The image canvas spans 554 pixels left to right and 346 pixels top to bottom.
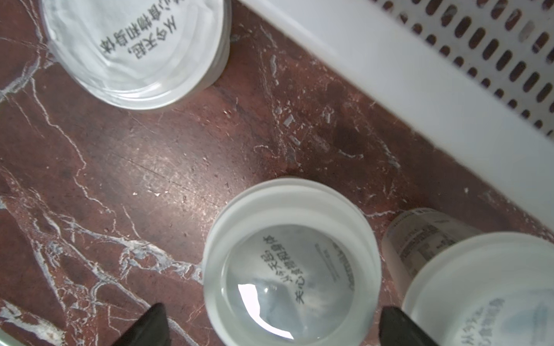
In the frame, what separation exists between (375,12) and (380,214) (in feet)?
0.456

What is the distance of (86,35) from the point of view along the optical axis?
10.0 cm

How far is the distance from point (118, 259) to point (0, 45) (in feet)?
0.481

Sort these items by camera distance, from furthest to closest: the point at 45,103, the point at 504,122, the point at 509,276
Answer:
the point at 45,103 > the point at 509,276 > the point at 504,122

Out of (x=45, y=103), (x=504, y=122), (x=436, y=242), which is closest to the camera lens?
(x=504, y=122)

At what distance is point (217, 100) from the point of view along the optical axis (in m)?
0.159

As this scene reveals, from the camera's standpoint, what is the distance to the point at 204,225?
6.98 inches

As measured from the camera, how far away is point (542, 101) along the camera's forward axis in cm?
14.7

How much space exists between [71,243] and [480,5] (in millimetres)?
291

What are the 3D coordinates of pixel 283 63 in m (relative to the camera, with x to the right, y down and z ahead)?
(0.004, -0.060, 0.153)

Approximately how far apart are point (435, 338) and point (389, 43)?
0.101 m

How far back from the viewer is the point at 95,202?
6.98 inches

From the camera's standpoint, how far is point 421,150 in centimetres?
16.1

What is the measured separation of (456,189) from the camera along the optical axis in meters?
0.165

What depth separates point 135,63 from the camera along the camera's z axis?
104 mm

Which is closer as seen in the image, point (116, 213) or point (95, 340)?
point (116, 213)

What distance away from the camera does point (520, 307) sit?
0.105 m

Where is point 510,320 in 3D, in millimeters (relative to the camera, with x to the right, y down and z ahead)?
(95, 56, 108)

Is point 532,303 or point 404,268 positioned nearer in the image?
point 532,303

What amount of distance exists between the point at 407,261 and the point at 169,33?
0.145 metres

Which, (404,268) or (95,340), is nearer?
(404,268)

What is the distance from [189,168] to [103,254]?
0.090 m

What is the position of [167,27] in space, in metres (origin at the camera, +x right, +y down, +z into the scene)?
(-0.043, -0.053, 0.100)
